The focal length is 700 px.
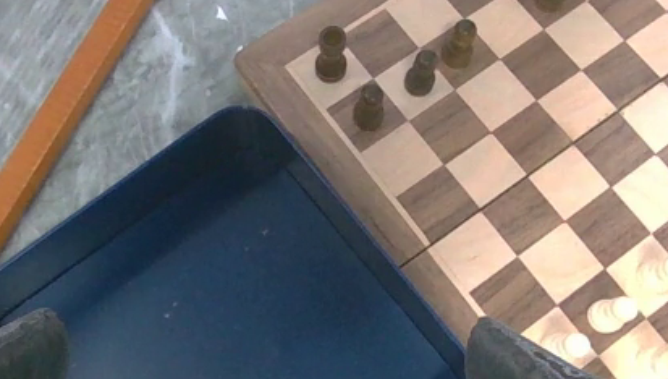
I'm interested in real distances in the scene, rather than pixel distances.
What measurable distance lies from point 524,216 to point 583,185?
0.035 metres

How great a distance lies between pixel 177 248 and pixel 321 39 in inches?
5.11

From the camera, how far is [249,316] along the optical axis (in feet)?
1.162

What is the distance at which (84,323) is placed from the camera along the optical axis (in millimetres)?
349

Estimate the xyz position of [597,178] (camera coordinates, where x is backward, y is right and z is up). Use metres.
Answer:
(-0.362, 0.132, 0.005)

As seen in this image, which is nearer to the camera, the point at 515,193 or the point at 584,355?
the point at 584,355

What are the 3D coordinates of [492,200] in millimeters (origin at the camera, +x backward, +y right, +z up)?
(-356, 79, -6)

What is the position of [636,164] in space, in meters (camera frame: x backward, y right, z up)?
(-0.365, 0.153, 0.012)

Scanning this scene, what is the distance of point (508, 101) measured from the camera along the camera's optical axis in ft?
1.228

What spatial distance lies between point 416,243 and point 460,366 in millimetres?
63

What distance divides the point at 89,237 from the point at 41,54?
12.6 cm

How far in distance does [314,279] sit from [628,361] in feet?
0.512

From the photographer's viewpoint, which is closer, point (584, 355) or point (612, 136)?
point (584, 355)

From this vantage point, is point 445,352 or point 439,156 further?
point 439,156

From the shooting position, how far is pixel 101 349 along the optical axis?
1.134 ft

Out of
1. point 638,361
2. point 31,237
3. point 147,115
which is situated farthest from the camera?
point 147,115

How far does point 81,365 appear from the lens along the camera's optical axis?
13.48 inches

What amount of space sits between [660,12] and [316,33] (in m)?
0.187

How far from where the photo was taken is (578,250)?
1.146ft

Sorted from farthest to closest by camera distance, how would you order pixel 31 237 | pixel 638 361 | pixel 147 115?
pixel 147 115 > pixel 31 237 > pixel 638 361

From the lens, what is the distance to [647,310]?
0.341 m

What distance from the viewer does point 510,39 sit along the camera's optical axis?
387mm

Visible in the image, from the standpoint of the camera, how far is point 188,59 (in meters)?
0.403
